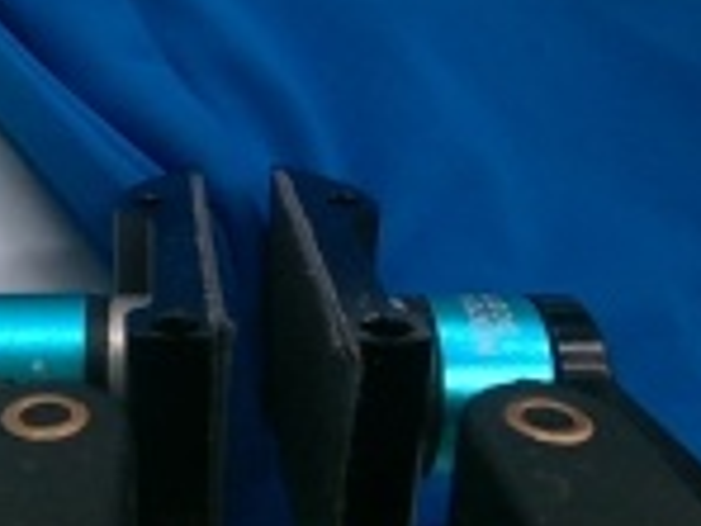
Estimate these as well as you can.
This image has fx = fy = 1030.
- The spot at (632,201) and the spot at (78,334): which of them is farther from the lens?
A) the spot at (632,201)
B) the spot at (78,334)
- A
- Say whether the spot at (532,447) is located less than 6 centimetres from the camera that shot this.
A) Yes
B) No
- B
- Depth reading at the spot at (698,395)?
A) 16 centimetres
B) 8 centimetres
- A
